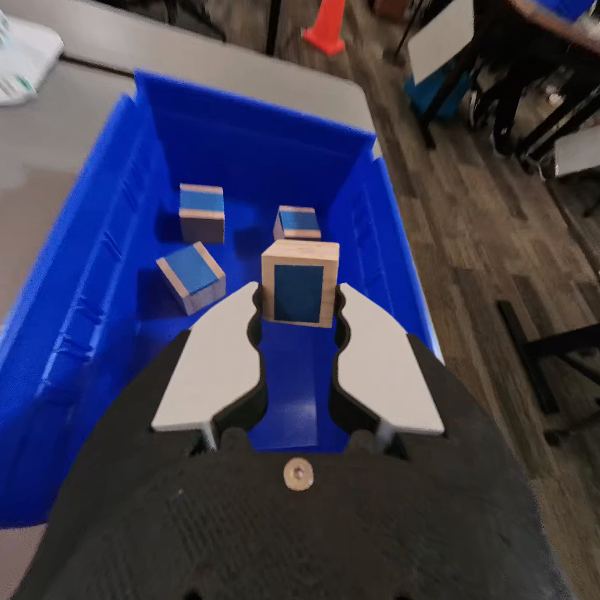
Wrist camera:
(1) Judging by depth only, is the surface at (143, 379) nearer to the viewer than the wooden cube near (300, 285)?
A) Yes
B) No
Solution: A) Yes
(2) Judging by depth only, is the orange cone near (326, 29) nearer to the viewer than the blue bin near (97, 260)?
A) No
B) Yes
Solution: A) No
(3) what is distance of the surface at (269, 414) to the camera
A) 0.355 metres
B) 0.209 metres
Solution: B) 0.209 metres
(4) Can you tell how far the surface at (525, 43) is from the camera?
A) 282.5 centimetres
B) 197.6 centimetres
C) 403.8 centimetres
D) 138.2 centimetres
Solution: D) 138.2 centimetres
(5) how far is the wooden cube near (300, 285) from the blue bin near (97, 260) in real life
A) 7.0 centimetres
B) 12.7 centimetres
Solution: B) 12.7 centimetres
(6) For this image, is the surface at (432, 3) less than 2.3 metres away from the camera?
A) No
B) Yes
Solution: A) No
